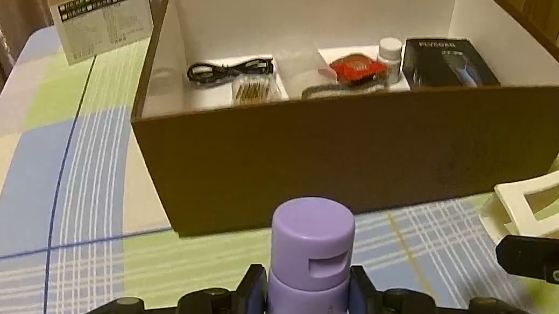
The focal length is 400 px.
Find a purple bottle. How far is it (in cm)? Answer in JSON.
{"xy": [311, 229], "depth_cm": 12.6}
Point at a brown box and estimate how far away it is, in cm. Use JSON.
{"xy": [221, 168], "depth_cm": 25.3}
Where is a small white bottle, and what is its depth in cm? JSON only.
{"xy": [389, 47], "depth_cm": 39.9}
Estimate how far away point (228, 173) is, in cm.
25.6
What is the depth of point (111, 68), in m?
0.454
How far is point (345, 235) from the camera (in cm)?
12.5
